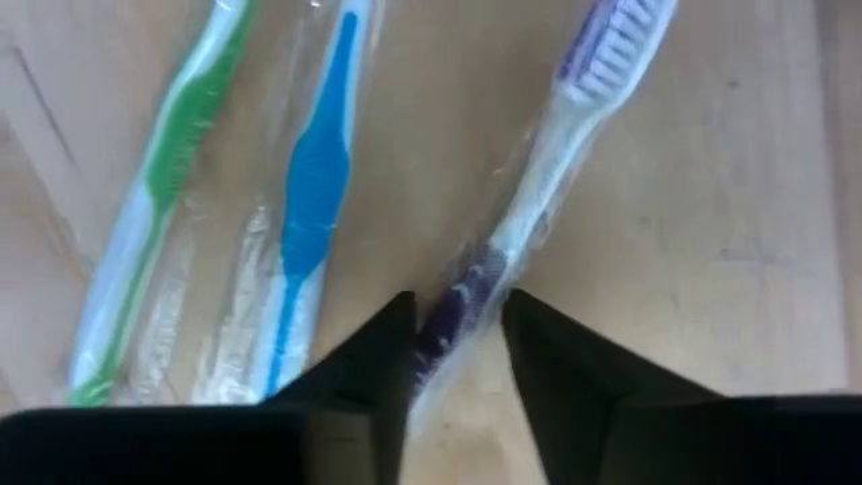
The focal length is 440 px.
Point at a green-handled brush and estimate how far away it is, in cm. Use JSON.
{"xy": [160, 189], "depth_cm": 10.2}
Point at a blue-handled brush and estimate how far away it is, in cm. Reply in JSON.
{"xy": [317, 189], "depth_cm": 9.8}
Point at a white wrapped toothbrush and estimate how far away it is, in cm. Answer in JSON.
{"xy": [531, 175], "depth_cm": 9.6}
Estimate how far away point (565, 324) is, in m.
0.085
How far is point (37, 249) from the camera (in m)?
0.109
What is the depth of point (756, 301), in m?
0.102
